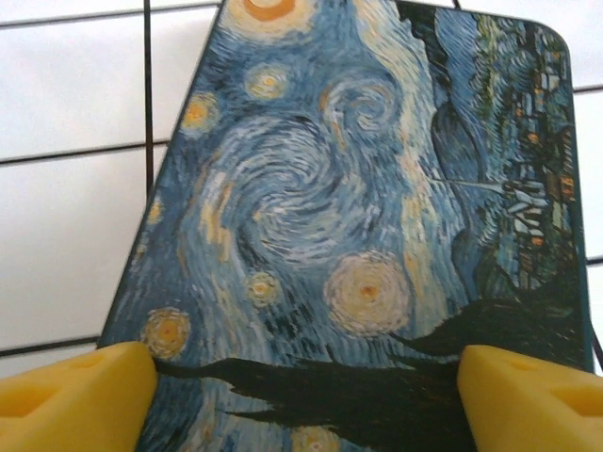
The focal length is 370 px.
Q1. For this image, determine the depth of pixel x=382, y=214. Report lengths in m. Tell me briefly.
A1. Pixel x=382, y=214 has a depth from the camera of 0.111 m.

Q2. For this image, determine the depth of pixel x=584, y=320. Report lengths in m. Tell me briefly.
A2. Pixel x=584, y=320 has a depth from the camera of 0.099 m.

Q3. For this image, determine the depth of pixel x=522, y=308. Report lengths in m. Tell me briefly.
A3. Pixel x=522, y=308 has a depth from the camera of 0.100 m.

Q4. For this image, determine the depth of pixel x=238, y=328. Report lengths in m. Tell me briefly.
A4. Pixel x=238, y=328 has a depth from the camera of 0.099 m.

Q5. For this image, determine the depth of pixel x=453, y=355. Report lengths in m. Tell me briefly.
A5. Pixel x=453, y=355 has a depth from the camera of 0.096 m.

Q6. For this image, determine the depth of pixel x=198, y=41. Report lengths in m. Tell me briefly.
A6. Pixel x=198, y=41 has a depth from the camera of 0.223 m.

